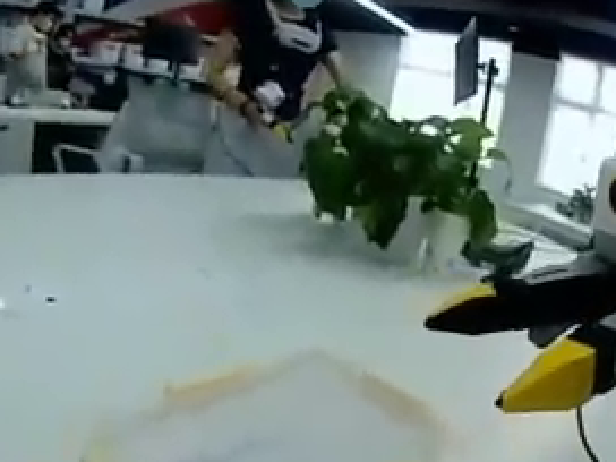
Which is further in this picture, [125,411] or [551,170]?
[551,170]

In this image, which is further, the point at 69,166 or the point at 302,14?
the point at 69,166

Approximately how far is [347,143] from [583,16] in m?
5.002

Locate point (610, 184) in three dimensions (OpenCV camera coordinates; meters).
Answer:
(0.183, -0.031, 0.246)

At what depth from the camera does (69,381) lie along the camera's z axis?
30.4 centimetres

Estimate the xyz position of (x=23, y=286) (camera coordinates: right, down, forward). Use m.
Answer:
(-0.286, 0.054, 0.424)

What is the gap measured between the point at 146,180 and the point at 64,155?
1.981m

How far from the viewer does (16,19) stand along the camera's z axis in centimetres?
427.6

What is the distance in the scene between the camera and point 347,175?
77.4 centimetres

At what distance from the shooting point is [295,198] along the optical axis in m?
1.249

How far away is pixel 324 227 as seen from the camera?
0.989 meters

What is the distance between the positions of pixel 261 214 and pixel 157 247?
36.9 cm

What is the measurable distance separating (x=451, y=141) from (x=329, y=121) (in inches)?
8.36

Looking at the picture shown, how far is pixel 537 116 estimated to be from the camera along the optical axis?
5.298 metres

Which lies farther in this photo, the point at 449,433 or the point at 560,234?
the point at 560,234

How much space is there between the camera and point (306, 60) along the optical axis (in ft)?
5.235

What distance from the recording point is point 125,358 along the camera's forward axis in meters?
0.355

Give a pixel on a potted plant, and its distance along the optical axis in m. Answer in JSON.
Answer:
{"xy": [399, 170], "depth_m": 0.733}
